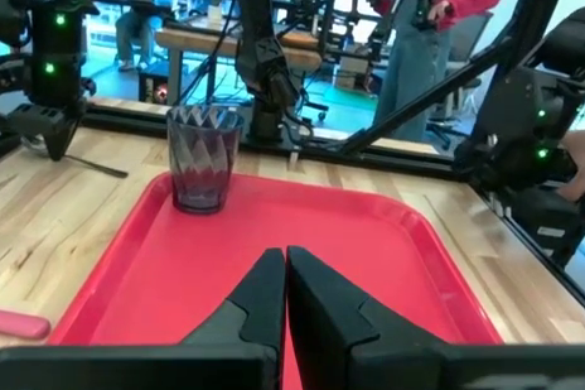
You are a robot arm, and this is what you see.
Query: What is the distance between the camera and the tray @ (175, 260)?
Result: 41.3 cm.
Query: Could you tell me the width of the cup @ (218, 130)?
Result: 7.5 cm.
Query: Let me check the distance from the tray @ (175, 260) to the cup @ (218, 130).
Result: 14.6 cm.
